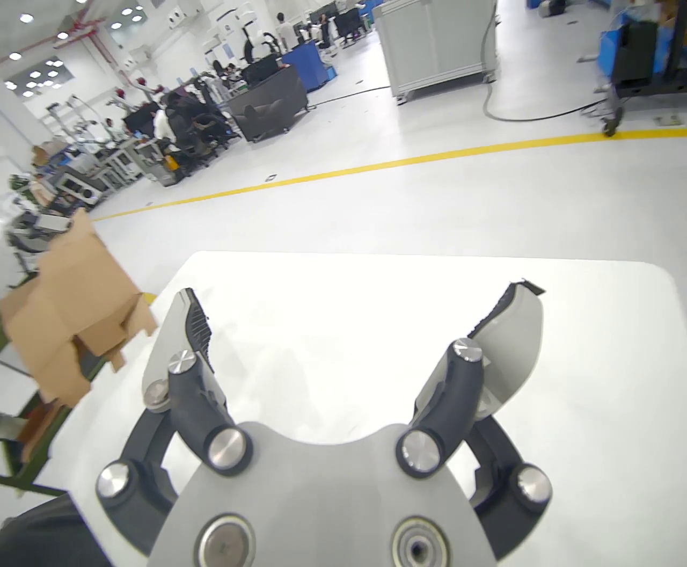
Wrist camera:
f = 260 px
Question: What's the range from the camera to the white counter at <591, 344>?
(A) 0.16 m
(B) 0.27 m
(C) 0.05 m
(D) 0.09 m
Answer: (B)

Question: Depth estimate for the point at <502, 203>, please.
(A) 1.28 m
(B) 2.14 m
Answer: (A)

Question: In this picture, how far from the camera is the point at <350, 204>?
(A) 1.77 m
(B) 5.39 m
(C) 2.57 m
(D) 3.72 m
Answer: (A)

Question: The point at <85, 81> — depth?
(A) 1.61 m
(B) 4.86 m
(C) 2.80 m
(D) 0.93 m
Answer: (B)

Question: Estimate the camera's range to the point at <210, 407>.
(A) 0.01 m
(B) 0.03 m
(C) 0.07 m
(D) 0.02 m
Answer: (C)

Question: Say whether the point at <518, 334> is located less than 0.17 m from the camera that shot this.
(A) Yes
(B) No
Answer: (A)

Question: i need the depth for the point at <261, 212>
(A) 3.63 m
(B) 2.17 m
Answer: (B)

